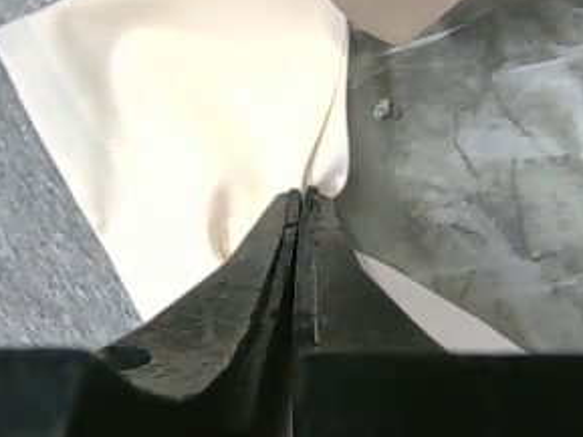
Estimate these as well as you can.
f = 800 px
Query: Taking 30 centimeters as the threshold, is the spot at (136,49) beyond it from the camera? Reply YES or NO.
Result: NO
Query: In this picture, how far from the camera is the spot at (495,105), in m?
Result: It's about 0.162 meters away.
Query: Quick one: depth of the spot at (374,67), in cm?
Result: 16.4 centimeters from the camera.
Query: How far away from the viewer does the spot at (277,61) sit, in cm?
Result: Somewhere near 16.4 centimeters.
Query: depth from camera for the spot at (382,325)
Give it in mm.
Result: Roughly 88 millimeters from the viewpoint.
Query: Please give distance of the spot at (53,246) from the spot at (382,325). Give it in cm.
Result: Roughly 10.9 centimeters in a straight line.
